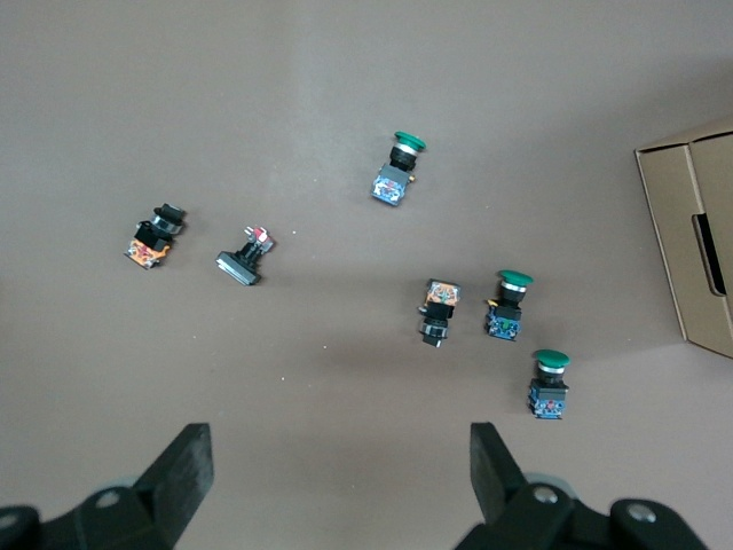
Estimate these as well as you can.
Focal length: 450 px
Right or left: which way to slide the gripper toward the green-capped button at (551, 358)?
right
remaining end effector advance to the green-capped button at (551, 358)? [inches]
13.9
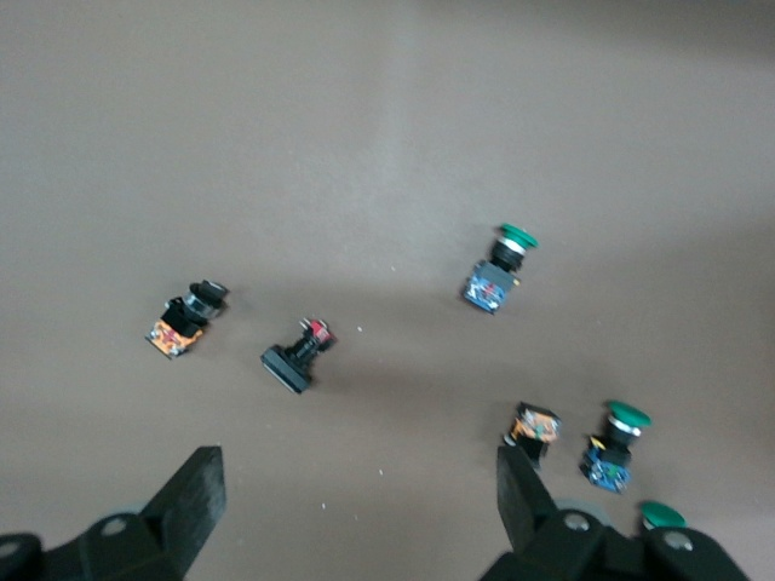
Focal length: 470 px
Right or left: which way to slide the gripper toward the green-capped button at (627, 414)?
right
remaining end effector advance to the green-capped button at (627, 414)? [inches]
10.2
